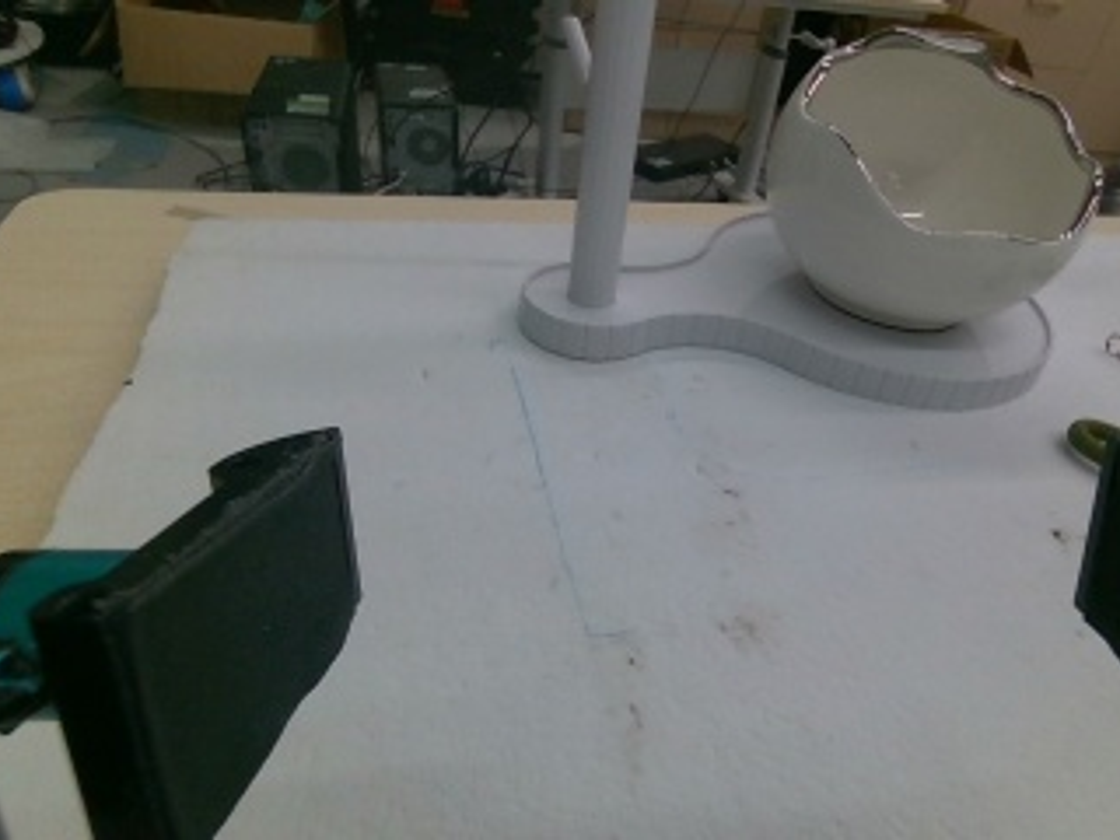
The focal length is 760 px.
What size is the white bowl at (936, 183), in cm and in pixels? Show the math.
True size ≈ 12.4 cm
Edge pixels: (797, 95), (1049, 278)
Size in pixels = √((1049 - 797)² + (278 - 95)²) = 311 px
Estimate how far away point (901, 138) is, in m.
0.36
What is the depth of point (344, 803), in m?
0.16
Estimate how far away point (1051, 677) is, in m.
0.21
